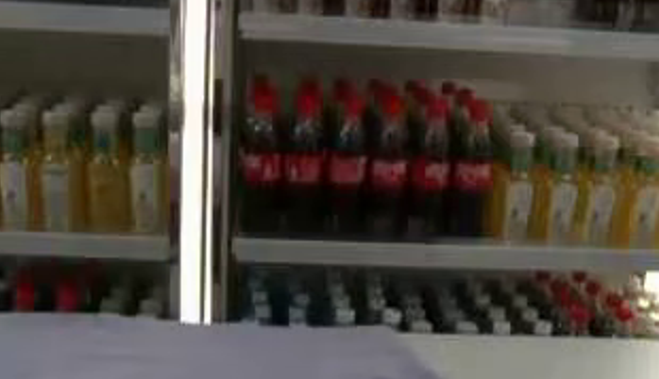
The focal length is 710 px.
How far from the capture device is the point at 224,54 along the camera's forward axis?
3.493ft

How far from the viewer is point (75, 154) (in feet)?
3.75

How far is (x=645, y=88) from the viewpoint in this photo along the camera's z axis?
156.2 cm

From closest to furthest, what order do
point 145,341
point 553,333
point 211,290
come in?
point 145,341 → point 211,290 → point 553,333

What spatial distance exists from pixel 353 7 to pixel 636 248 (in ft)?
2.05

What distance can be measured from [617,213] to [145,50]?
947mm

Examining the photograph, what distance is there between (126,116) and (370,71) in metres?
0.53

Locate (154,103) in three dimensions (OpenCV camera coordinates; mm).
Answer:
(-334, -161, 1342)

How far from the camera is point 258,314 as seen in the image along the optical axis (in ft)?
4.06

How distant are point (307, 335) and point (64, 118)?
69.1cm

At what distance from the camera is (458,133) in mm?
1184

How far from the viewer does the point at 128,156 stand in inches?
45.74

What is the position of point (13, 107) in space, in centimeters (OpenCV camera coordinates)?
(-52.6, -13.5, 116.2)

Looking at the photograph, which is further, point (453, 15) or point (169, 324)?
point (453, 15)

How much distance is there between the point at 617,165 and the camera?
1.22 metres

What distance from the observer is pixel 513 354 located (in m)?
0.63

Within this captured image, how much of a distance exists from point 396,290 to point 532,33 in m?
0.54

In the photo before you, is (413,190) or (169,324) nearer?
(169,324)

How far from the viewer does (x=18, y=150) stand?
113.1 cm

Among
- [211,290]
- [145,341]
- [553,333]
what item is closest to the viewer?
[145,341]

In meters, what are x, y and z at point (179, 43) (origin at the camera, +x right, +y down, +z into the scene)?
(-0.209, -0.200, 0.992)

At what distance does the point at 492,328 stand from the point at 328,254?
0.33 metres
